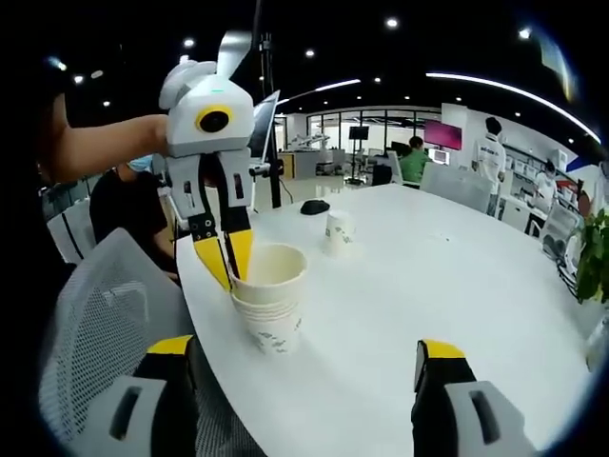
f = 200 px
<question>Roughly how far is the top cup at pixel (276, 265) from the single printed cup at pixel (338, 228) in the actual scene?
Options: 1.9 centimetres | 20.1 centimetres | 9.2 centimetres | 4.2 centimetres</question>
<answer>20.1 centimetres</answer>
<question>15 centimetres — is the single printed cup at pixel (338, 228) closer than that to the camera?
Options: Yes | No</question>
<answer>No</answer>
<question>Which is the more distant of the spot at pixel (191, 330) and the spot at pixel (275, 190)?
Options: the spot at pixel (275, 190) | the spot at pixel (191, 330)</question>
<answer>the spot at pixel (275, 190)</answer>
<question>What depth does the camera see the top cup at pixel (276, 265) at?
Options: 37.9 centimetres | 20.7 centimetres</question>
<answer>20.7 centimetres</answer>
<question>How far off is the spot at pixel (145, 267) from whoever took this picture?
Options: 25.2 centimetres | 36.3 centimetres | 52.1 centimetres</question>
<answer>25.2 centimetres</answer>
